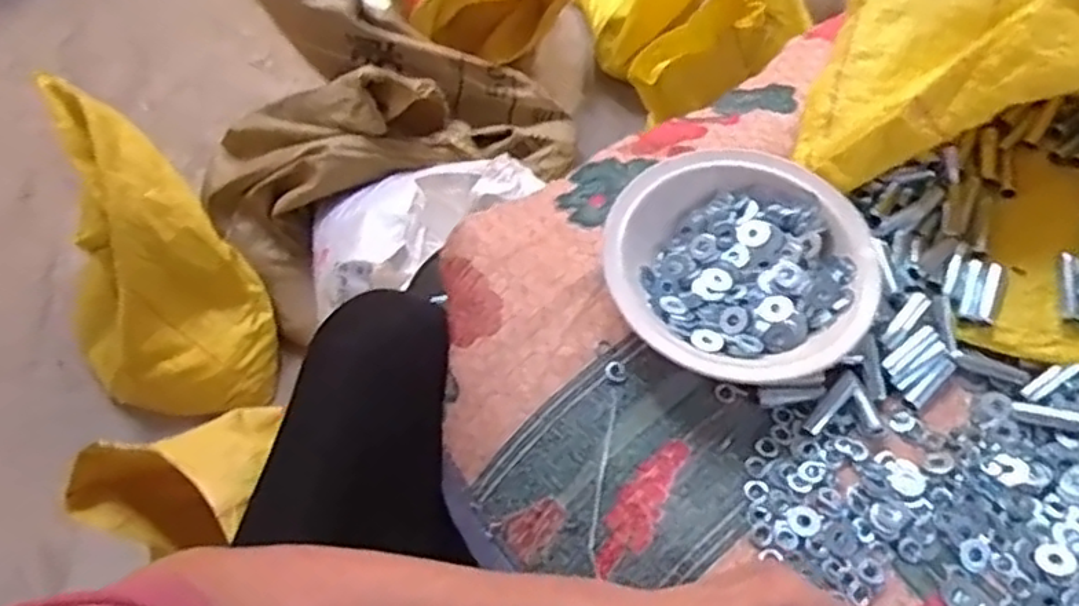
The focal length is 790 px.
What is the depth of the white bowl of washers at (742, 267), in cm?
52.2
